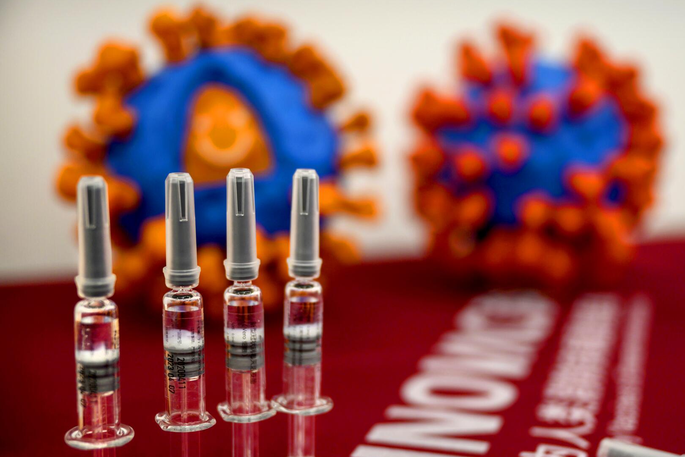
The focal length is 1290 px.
**Question:** Check whether the width of the coronavirus model located at (211, 139) is under 0.06 meters.
**Answer:** no

**Question:** What's the overall length of the syringe flange located at (100, 444)? Use metres. Number only.
**Answer:** 0.015

**Question:** From where the camera stands, is the coronavirus model located at (211, 139) or the gray needle cap located at (94, 239) closer?
**Answer:** gray needle cap

